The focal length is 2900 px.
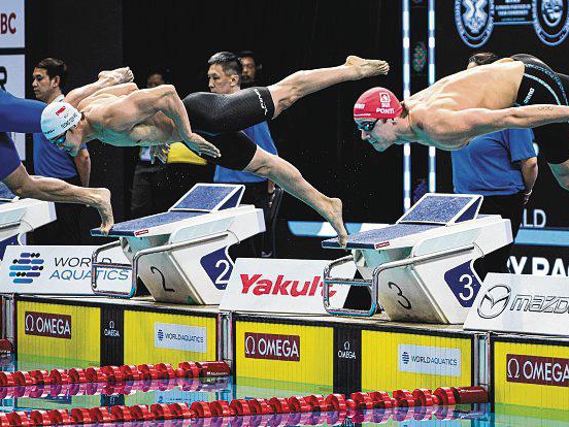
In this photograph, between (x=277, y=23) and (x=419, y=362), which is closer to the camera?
(x=419, y=362)

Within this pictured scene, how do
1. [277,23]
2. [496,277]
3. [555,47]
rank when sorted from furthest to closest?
[277,23], [555,47], [496,277]

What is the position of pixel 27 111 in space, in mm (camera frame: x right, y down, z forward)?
(-1747, -690, 19698)

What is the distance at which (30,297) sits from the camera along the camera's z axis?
2259 cm

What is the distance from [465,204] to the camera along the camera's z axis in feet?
61.8

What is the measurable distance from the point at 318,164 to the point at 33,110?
8.59 m

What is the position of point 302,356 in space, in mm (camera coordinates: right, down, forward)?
(120, 950, 19281)

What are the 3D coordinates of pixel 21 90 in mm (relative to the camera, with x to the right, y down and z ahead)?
(-2585, -1209, 28468)

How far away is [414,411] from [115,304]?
4.95 meters

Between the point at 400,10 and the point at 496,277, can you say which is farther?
the point at 400,10

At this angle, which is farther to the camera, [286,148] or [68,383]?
[286,148]

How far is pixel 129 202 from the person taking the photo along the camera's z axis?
30.3 metres

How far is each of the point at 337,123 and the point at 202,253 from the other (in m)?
6.64

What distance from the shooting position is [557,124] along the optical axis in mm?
17288

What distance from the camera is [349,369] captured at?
18748 mm

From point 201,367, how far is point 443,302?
2231 mm

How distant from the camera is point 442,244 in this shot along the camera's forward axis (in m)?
18.5

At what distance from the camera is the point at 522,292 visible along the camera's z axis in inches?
681

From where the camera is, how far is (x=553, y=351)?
54.7 feet

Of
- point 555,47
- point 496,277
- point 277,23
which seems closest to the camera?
point 496,277

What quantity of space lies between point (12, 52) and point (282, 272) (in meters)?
8.86

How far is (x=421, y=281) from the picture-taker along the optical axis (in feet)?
60.1

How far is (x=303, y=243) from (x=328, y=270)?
30.1 feet
